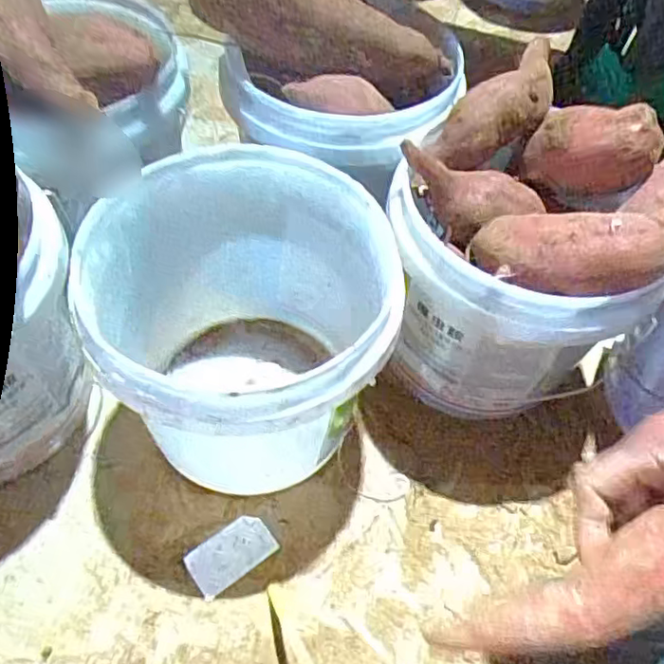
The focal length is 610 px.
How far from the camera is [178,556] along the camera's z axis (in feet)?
1.524

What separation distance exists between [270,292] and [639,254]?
1.016 ft

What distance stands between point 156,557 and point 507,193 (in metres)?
0.378

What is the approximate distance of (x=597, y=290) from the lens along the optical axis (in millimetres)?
378

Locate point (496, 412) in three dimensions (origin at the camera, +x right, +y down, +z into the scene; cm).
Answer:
(14.3, 6.9, 53.0)

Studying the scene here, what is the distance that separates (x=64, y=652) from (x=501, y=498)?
347 millimetres

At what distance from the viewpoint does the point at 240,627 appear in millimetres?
438

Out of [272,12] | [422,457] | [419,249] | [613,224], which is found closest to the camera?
[613,224]

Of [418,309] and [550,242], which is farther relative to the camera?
[418,309]

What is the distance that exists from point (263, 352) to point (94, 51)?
0.914 feet

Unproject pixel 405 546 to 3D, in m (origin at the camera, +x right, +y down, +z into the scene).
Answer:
(0.057, 0.168, 0.477)

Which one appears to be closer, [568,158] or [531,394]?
[568,158]

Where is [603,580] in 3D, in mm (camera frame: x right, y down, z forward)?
(131, 120, 295)

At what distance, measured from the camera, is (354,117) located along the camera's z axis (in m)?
0.461

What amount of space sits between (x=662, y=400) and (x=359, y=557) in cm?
26.5

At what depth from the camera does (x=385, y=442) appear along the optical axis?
52.8 centimetres

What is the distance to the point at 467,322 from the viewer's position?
1.376 ft

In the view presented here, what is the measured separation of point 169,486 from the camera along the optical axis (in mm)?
498

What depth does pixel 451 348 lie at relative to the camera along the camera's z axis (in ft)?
1.514

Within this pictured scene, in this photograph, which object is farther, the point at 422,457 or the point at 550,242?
the point at 422,457

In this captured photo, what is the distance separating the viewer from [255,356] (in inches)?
22.33

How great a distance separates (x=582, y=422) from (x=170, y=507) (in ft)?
1.195

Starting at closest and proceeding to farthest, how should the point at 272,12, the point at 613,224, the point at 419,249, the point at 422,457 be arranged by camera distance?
the point at 613,224
the point at 419,249
the point at 272,12
the point at 422,457
